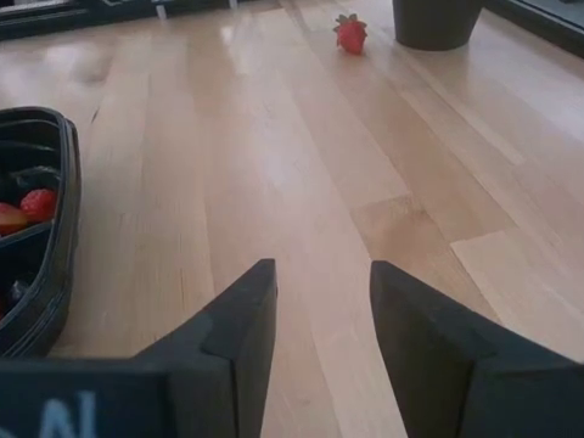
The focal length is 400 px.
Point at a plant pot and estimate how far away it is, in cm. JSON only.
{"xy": [432, 22], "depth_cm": 40.2}
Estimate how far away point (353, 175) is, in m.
0.286
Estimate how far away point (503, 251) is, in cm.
22.6
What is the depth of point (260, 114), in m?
0.358
